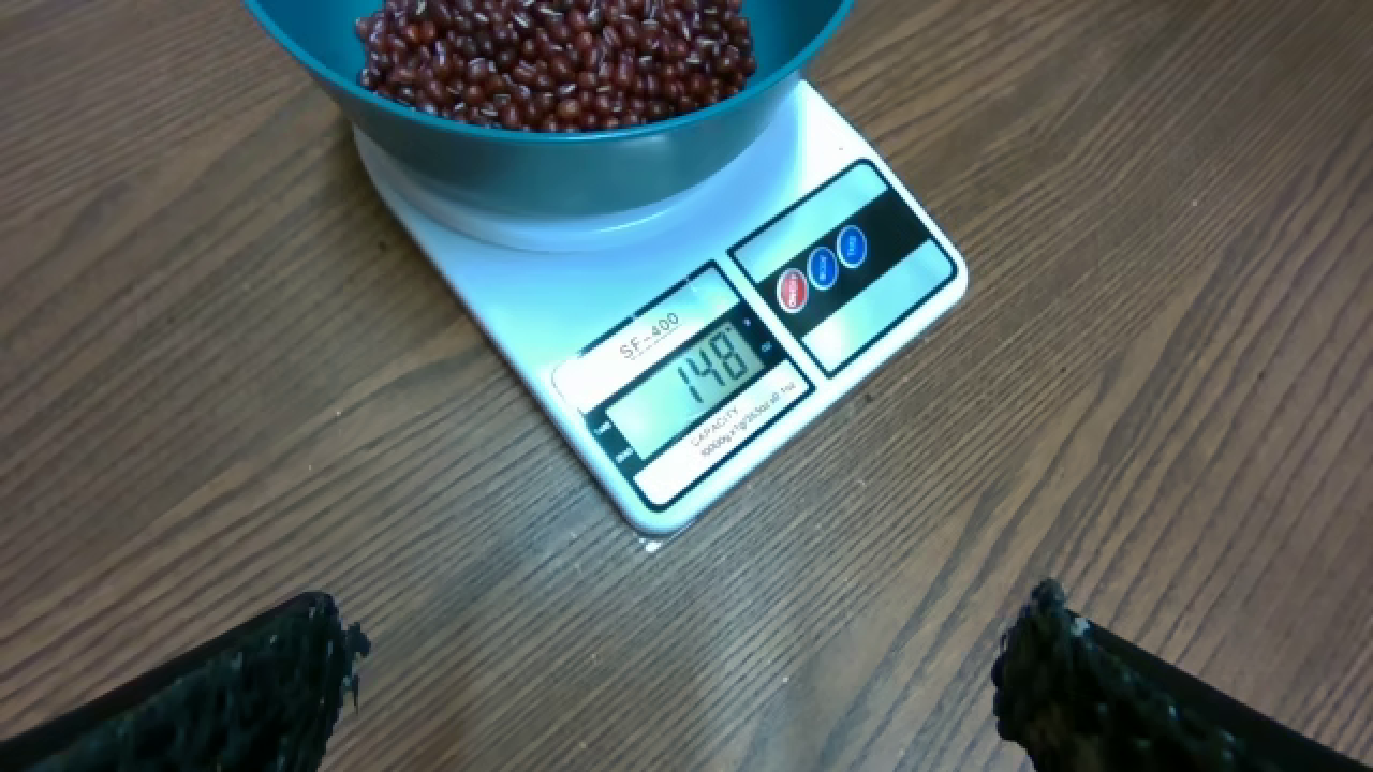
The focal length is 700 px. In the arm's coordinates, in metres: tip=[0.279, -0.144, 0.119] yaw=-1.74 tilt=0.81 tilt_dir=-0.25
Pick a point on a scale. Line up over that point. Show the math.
Scale: at (689, 318)
Spot straight below the gripper: (652, 637)
Gap right in the image ≈ 0.010 m
Gap up in the image ≈ 0.098 m
Image right, in the arm's axes = (cos(yaw), sin(yaw)) = (cos(-1.74), sin(-1.74)) = (-0.168, -0.986)
Image up, in the arm's axes = (-sin(yaw), cos(yaw)) = (0.986, -0.168)
Move = gap right · image right + gap up · image up = 0.010 · (-0.168, -0.986) + 0.098 · (0.986, -0.168) = (0.095, -0.026) m
New position = tip + move = (0.279, -0.144) + (0.095, -0.026) = (0.374, -0.170) m
Length of the move = √(0.095² + (-0.026)²) = 0.098 m
Lined up already (within 0.02 m)? 0.098 ≥ 0.02, so no
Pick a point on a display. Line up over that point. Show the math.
Display: at (709, 372)
Spot straight below the gripper: (652, 637)
Gap right in the image ≈ 0.016 m
Gap up in the image ≈ 0.081 m
Image right, in the arm's axes = (cos(yaw), sin(yaw)) = (cos(-1.74), sin(-1.74)) = (-0.168, -0.986)
Image up, in the arm's axes = (-sin(yaw), cos(yaw)) = (0.986, -0.168)
Move = gap right · image right + gap up · image up = 0.016 · (-0.168, -0.986) + 0.081 · (0.986, -0.168) = (0.077, -0.029) m
New position = tip + move = (0.279, -0.144) + (0.077, -0.029) = (0.356, -0.173) m
Length of the move = √(0.077² + (-0.029)²) = 0.082 m
Lined up already (within 0.02 m)? 0.082 ≥ 0.02, so no
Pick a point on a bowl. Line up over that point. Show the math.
Bowl: at (530, 174)
Spot straight below the gripper: (652, 637)
Gap right in the image ≈ -0.034 m
Gap up in the image ≈ 0.105 m
Image right, in the arm's axes = (cos(yaw), sin(yaw)) = (cos(-1.74), sin(-1.74)) = (-0.168, -0.986)
Image up, in the arm's axes = (-sin(yaw), cos(yaw)) = (0.986, -0.168)
Move = gap right · image right + gap up · image up = -0.034 · (-0.168, -0.986) + 0.105 · (0.986, -0.168) = (0.109, 0.016) m
New position = tip + move = (0.279, -0.144) + (0.109, 0.016) = (0.388, -0.128) m
Length of the move = √(0.109² + 0.016²) = 0.110 m
Lined up already (within 0.02 m)? 0.110 ≥ 0.02, so no
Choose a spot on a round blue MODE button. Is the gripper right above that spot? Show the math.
Round blue MODE button: at (850, 236)
Spot straight below the gripper: (652, 637)
Gap right in the image ≈ 0.067 m
Gap up in the image ≈ 0.133 m
Image right, in the arm's axes = (cos(yaw), sin(yaw)) = (cos(-1.74), sin(-1.74)) = (-0.168, -0.986)
Image up, in the arm's axes = (-sin(yaw), cos(yaw)) = (0.986, -0.168)
Move = gap right · image right + gap up · image up = 0.067 · (-0.168, -0.986) + 0.133 · (0.986, -0.168) = (0.120, -0.088) m
New position = tip + move = (0.279, -0.144) + (0.120, -0.088) = (0.399, -0.232) m
Length of the move = √(0.120² + (-0.088)²) = 0.149 m
Lined up (within 0.02 m)? 0.149 ≥ 0.02, so no
